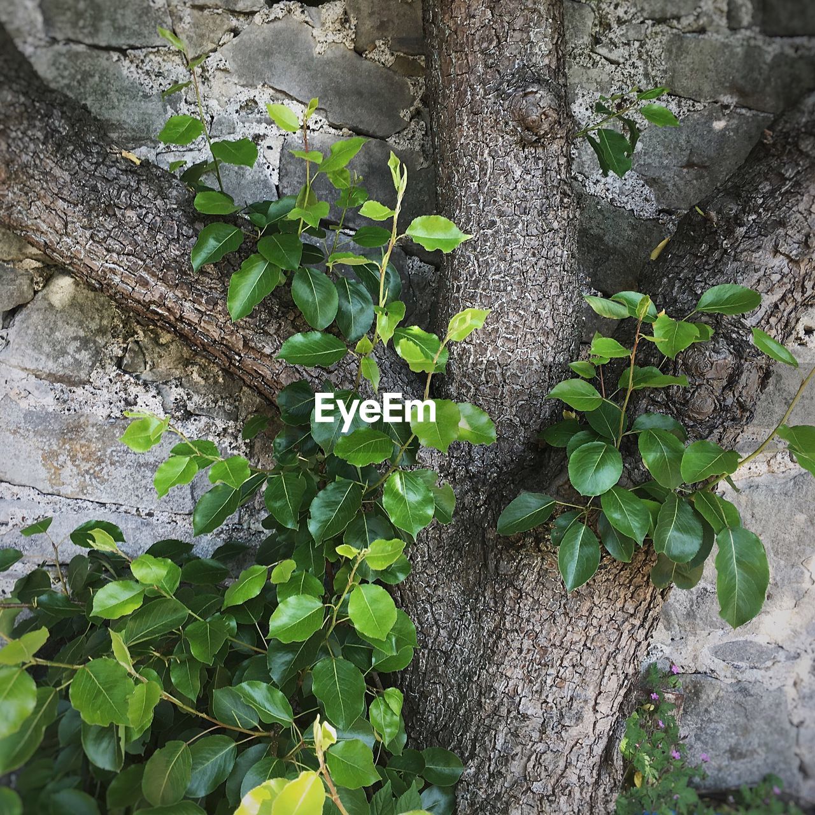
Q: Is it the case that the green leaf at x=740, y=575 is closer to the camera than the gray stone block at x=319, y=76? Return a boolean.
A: True
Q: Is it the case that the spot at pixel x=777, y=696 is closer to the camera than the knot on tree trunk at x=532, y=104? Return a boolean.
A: False
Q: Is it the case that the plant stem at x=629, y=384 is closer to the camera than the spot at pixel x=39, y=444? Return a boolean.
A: True
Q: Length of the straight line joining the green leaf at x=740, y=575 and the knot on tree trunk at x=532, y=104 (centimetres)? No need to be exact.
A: 43 cm.
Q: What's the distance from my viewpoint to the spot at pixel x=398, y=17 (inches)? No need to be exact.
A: 36 in.
